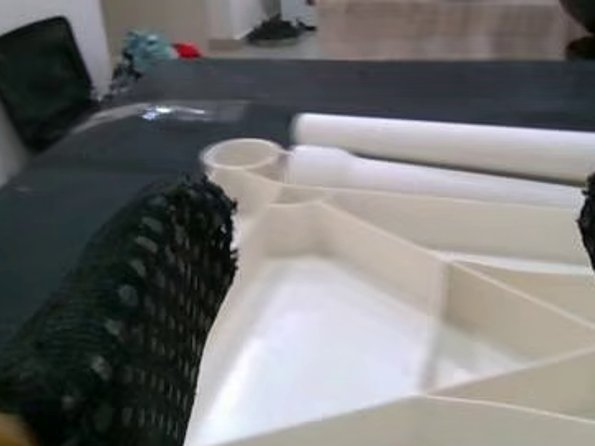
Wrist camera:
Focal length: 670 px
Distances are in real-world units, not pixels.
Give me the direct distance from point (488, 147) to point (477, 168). Just about 0.015 m.
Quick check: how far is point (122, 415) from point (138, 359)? It comes to 0.006 m.
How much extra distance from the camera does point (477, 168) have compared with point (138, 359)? I'd say 0.339 m.
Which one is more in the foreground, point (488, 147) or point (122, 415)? It looks like point (122, 415) is nearer.
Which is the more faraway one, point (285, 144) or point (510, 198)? Point (285, 144) is the farther one.
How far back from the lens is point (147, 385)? 0.072 m, roughly.
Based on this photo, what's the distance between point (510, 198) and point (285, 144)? Roughly 0.221 m.
